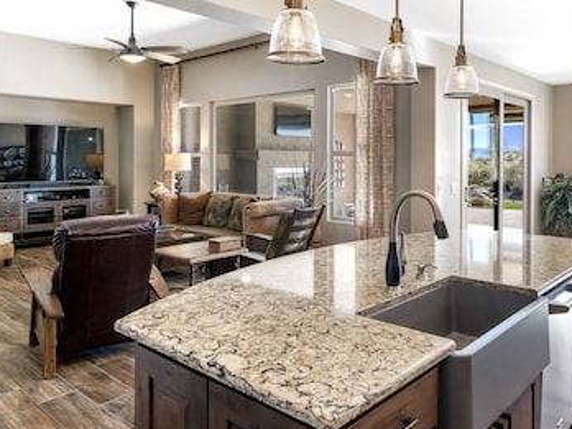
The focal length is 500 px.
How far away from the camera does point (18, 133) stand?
26.7ft

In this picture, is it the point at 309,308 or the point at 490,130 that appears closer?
the point at 309,308

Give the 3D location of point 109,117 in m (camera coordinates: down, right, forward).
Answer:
(-1.78, -3.18, 9.31)

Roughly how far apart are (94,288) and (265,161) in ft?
14.4

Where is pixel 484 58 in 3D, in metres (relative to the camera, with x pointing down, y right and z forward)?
(-1.94, 2.46, 5.88)

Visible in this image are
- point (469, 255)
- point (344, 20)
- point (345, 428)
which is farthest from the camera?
point (344, 20)

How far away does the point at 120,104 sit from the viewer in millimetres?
8623

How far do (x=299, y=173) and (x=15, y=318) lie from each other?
3.79 meters

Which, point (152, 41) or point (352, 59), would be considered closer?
point (352, 59)

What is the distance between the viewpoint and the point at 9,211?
25.7 feet

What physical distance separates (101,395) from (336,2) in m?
3.35

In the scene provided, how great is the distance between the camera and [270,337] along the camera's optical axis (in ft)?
4.37

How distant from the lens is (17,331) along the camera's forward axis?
4250 millimetres

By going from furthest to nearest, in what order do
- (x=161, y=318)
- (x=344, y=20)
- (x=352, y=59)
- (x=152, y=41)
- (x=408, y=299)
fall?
(x=152, y=41) → (x=352, y=59) → (x=344, y=20) → (x=408, y=299) → (x=161, y=318)

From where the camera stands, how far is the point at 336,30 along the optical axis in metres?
4.07

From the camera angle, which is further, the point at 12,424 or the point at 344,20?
the point at 344,20

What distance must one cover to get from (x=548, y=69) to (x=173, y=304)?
6.74 meters

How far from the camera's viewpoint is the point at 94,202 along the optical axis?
8656 mm

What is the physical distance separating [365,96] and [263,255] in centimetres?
213

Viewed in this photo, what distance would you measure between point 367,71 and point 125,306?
11.8 ft

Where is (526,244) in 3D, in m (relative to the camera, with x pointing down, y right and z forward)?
(0.17, 1.42, 2.82)

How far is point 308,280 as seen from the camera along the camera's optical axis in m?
2.02

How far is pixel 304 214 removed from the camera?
420 cm
